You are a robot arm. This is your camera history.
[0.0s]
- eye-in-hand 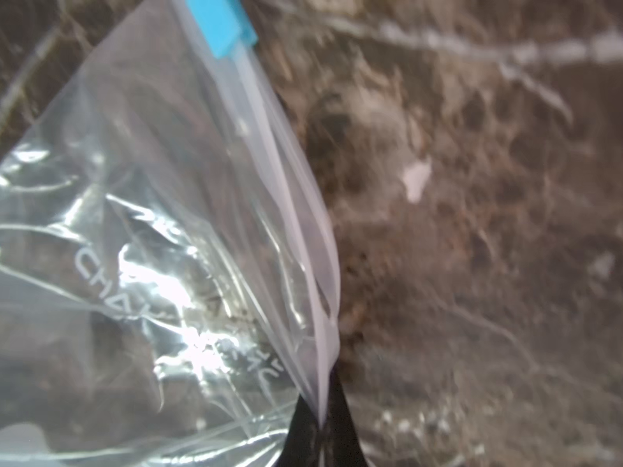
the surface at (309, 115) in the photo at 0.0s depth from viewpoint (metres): 0.077
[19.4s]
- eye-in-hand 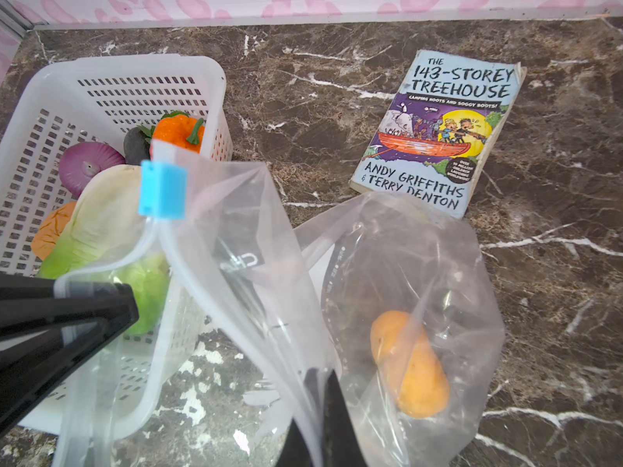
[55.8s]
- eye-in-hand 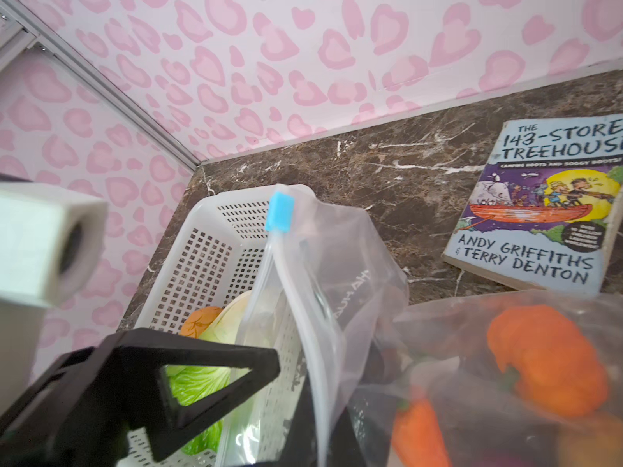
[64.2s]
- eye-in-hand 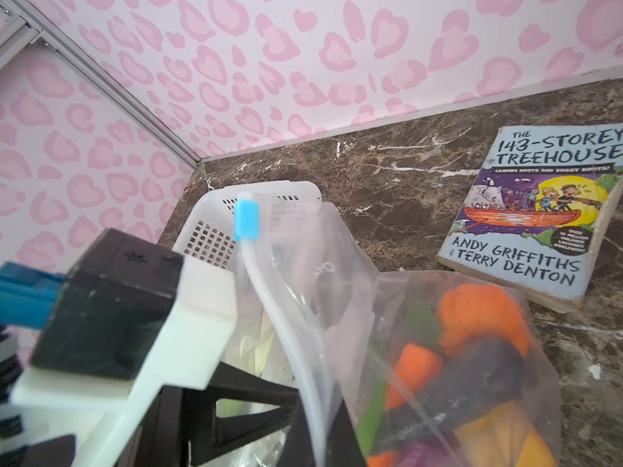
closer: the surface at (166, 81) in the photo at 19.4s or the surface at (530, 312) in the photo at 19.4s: surface at (530, 312) in the photo at 19.4s
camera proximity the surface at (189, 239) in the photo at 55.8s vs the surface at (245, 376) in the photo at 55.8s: surface at (245, 376) in the photo at 55.8s
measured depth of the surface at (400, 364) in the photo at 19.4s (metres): 0.239
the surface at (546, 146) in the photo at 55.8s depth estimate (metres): 0.296
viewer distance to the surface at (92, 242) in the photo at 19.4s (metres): 0.261
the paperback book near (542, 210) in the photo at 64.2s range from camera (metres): 0.273
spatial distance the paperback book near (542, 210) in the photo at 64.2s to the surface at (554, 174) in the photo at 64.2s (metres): 0.046
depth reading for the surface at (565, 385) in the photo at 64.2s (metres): 0.228
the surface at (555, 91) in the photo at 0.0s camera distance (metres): 0.072
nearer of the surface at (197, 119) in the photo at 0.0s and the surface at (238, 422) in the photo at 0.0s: surface at (197, 119) in the photo at 0.0s
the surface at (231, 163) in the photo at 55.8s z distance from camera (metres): 0.699
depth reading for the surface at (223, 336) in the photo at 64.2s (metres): 0.079
